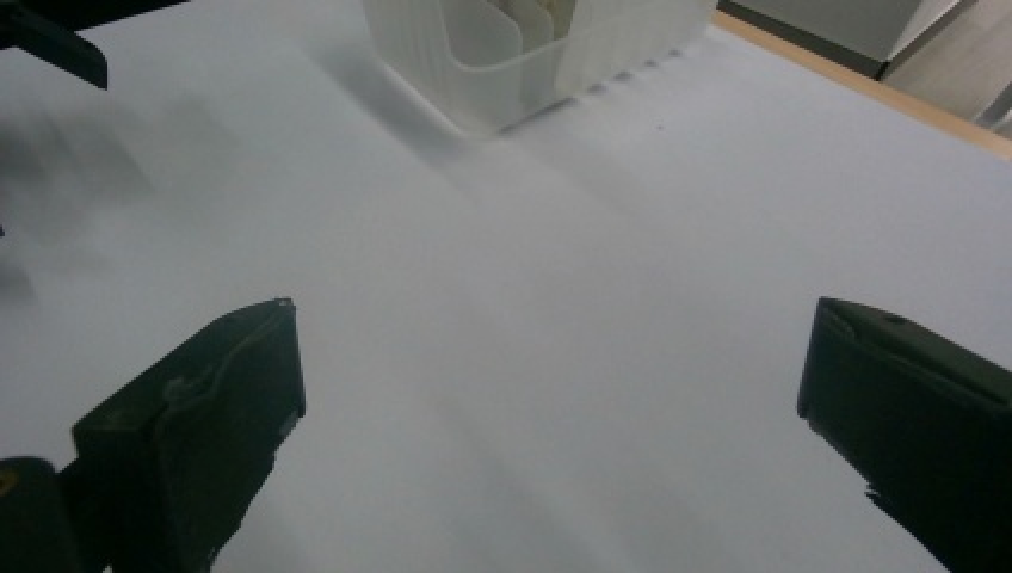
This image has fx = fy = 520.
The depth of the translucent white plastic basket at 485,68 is 0.265 m.
